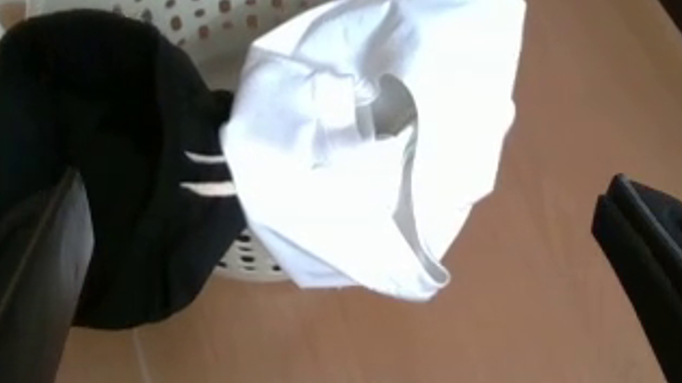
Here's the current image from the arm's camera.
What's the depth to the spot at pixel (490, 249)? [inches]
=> 33.9 inches.
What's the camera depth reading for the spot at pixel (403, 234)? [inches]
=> 19.4 inches.
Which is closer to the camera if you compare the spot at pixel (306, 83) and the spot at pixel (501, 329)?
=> The spot at pixel (306, 83).
